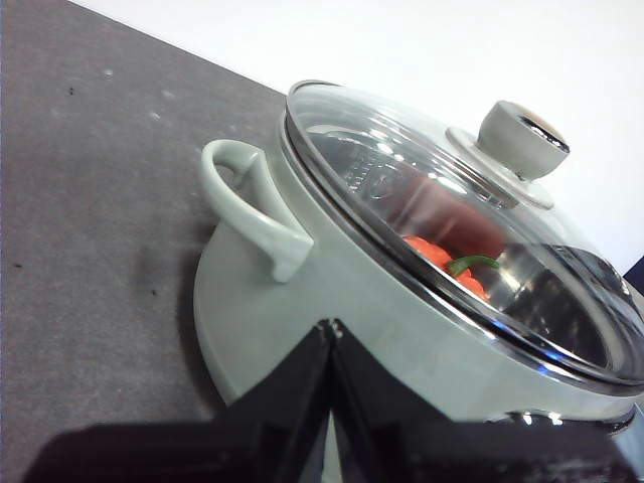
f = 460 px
lens-to-steamer at (342, 287) distance ... 18 cm.
depth reading for the point at (527, 168) ... 23 cm.
the point at (363, 391) compared to the point at (587, 420), nearer ... The point at (363, 391).
sensor-to-point at (406, 266) distance ... 17 cm.
3D dist the point at (527, 168) to the steamer at (342, 287) ... 12 cm.
real distance the point at (528, 47) to the point at (406, 266) ... 81 cm.
more distant of the point at (528, 47) / the point at (20, 450) ... The point at (528, 47).
Euclidean distance the point at (363, 391) to the point at (300, 337) ... 11 cm.
